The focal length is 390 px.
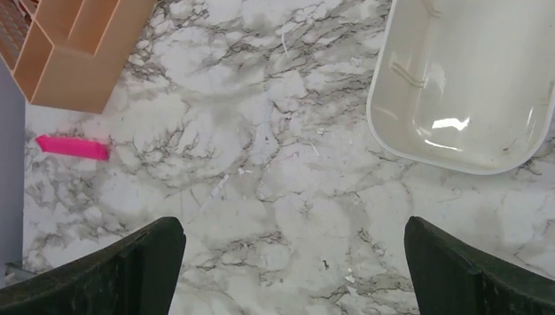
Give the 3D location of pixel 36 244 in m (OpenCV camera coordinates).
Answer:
(-0.393, 0.143, 0.648)

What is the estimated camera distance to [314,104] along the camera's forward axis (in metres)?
0.359

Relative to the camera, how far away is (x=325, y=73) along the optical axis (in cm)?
35.4

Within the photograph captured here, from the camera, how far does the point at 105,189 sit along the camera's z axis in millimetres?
544

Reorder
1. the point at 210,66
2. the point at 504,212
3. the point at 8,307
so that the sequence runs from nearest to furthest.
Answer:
the point at 8,307 → the point at 504,212 → the point at 210,66

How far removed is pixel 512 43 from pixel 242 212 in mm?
282

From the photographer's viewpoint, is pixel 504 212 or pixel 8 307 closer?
pixel 8 307

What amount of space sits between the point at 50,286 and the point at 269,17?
0.353 meters

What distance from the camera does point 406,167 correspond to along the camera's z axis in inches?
12.07

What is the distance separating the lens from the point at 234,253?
0.406m

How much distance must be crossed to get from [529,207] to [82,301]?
0.277 m

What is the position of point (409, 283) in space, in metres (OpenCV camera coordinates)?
(0.107, 0.102, 0.299)

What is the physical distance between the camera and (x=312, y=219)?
1.161ft

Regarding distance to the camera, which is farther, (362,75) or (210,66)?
(210,66)

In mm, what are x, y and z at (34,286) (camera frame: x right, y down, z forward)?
(-53, 28, 86)

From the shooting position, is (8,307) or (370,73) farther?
(370,73)

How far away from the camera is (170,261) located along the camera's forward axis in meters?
0.138

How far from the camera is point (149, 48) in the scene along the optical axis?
1.641ft

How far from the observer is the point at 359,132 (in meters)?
0.332

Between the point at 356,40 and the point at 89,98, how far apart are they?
1.216 ft

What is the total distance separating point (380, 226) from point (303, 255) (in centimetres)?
8.2

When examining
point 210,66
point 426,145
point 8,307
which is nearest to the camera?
point 8,307

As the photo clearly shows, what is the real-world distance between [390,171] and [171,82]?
290 millimetres
